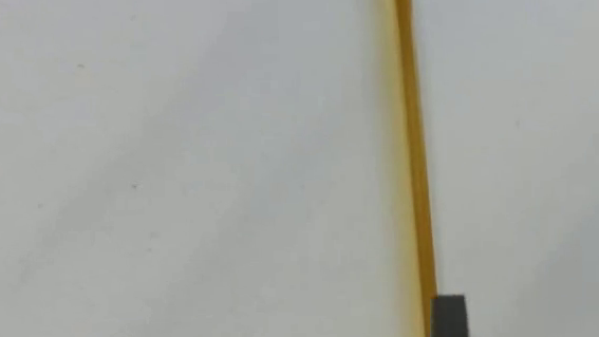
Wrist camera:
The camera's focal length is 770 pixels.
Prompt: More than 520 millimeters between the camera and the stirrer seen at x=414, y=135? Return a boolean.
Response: false

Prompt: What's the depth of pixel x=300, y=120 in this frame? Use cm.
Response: Depth: 25.5 centimeters.

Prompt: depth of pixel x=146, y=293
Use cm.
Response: 24.5 centimeters, roughly.

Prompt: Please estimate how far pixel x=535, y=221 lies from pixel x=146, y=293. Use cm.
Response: About 13.6 centimeters apart.

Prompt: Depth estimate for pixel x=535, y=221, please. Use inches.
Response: Around 10.8 inches.

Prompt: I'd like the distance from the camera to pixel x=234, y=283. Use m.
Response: Its depth is about 0.251 meters.

